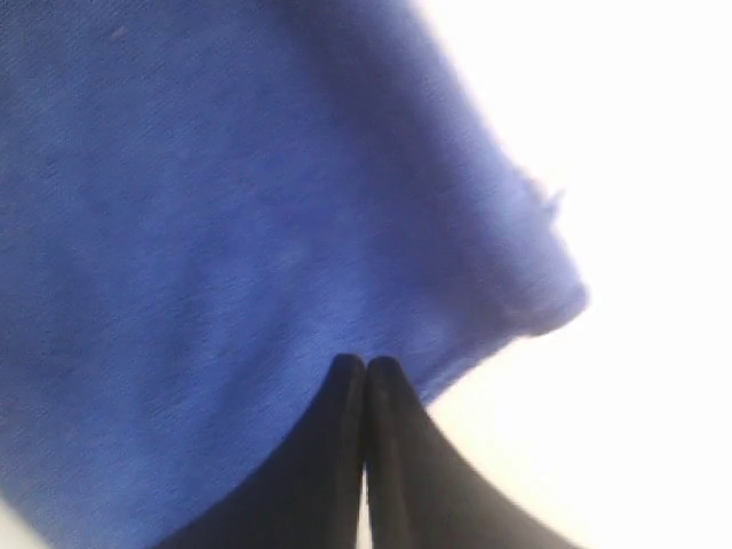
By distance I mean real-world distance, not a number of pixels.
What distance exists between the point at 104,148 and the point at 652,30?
160 mm

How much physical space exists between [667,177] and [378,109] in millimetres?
92

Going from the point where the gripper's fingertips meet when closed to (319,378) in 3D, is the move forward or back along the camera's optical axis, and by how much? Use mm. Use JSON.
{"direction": "forward", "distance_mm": 38}

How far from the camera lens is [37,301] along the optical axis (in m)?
0.15

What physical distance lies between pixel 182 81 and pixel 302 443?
107mm

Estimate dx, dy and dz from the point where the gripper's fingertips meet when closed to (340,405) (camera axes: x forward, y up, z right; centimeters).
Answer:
(-2.7, 0.6, -0.3)

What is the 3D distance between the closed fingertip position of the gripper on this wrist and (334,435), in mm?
36

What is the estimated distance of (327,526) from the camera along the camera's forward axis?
6.1 cm

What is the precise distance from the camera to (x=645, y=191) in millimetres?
174

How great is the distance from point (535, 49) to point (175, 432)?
0.15 metres

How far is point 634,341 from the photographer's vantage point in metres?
0.18

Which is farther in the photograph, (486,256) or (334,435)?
(486,256)

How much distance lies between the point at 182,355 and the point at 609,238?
130 millimetres

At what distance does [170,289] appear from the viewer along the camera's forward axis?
15.3 centimetres

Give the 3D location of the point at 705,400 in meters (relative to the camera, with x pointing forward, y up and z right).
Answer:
(0.182, -0.048, 0.109)

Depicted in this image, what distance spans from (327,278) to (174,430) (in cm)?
5.9

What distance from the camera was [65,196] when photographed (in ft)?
0.49

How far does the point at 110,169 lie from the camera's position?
0.492ft

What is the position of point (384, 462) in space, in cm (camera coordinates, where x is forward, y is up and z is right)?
(7.9, -3.0, 0.3)

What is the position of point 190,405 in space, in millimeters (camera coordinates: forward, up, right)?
(155, -43, -48)

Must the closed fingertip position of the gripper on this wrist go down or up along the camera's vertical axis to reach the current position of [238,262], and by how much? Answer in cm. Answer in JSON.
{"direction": "up", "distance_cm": 2.8}

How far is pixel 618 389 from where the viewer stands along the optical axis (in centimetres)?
17.8

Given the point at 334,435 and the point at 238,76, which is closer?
the point at 334,435

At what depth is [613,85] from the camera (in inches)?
6.66
